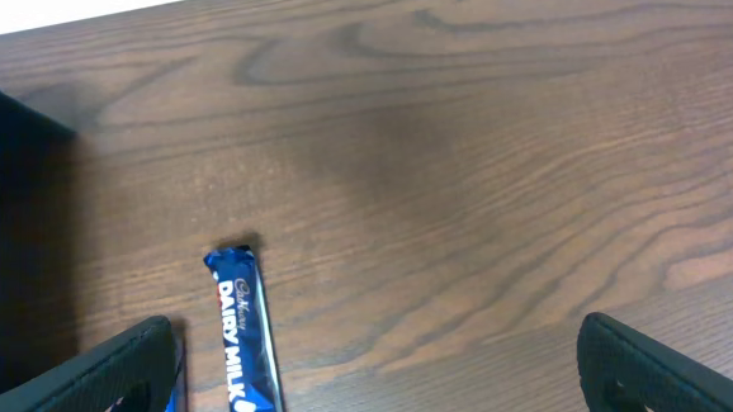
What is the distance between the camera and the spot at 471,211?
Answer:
32.1 centimetres
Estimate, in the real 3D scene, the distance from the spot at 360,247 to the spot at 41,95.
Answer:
30.0 centimetres
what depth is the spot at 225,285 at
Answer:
27.7 centimetres
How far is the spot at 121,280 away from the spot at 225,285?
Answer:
8.9 centimetres
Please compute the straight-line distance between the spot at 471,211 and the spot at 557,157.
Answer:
8.8 centimetres
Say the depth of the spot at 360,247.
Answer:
31.2 centimetres
